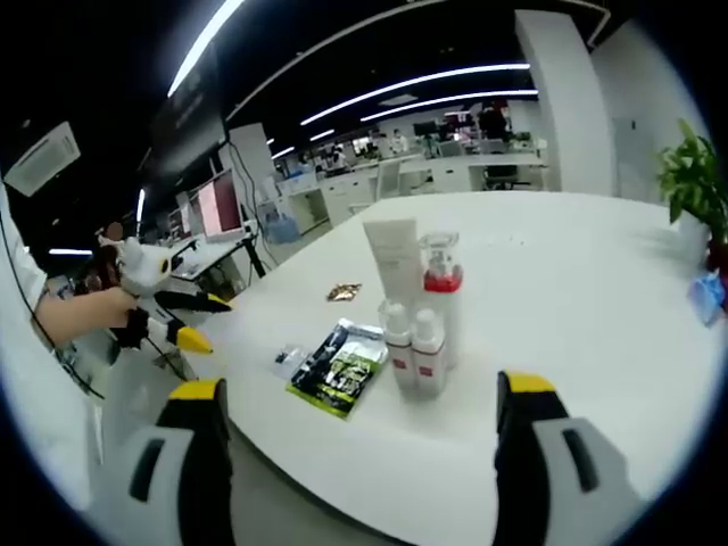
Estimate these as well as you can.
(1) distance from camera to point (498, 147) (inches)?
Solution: around 110 inches
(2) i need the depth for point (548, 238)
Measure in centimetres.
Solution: around 46 centimetres
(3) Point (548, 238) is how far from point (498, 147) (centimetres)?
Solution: around 334 centimetres
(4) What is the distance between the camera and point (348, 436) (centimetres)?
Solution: around 22 centimetres
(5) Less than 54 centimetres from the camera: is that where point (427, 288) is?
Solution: yes
